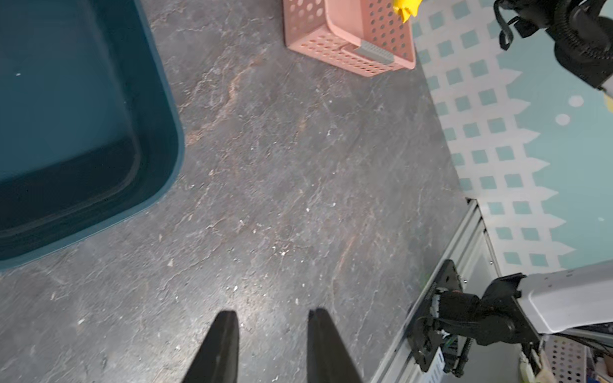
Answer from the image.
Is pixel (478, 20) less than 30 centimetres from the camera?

Nope

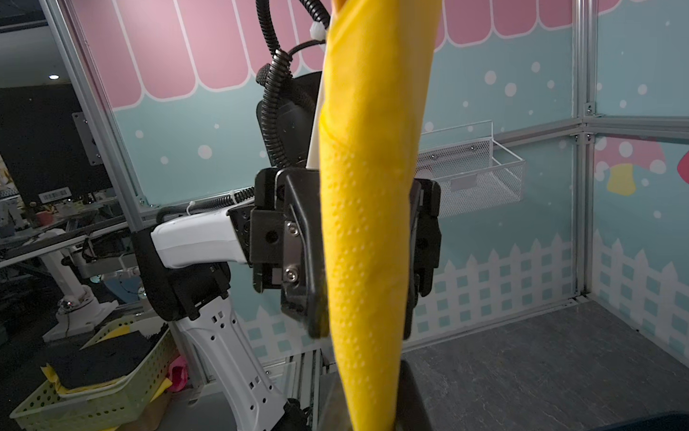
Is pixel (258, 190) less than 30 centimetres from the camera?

Yep

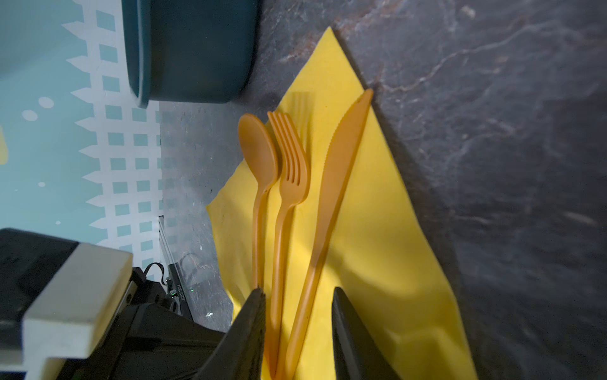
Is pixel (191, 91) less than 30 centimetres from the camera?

Yep

